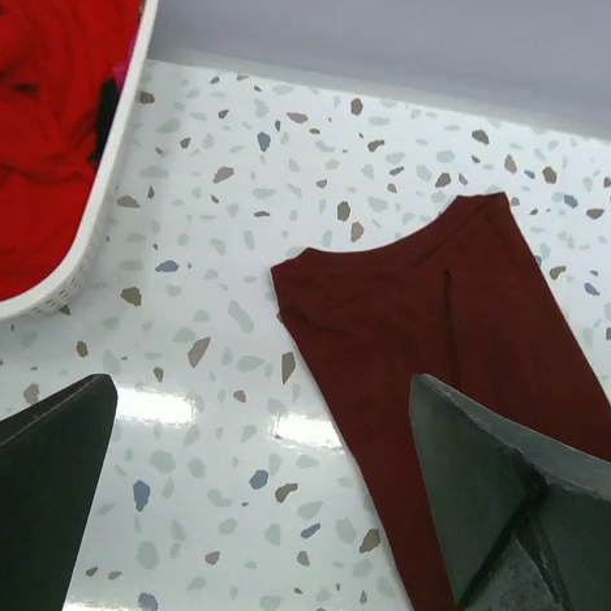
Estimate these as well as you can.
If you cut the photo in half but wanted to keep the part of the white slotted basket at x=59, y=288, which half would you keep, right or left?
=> left
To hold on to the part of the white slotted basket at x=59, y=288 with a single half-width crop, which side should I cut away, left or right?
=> right
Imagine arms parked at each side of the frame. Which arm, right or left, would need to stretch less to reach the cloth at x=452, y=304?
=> right
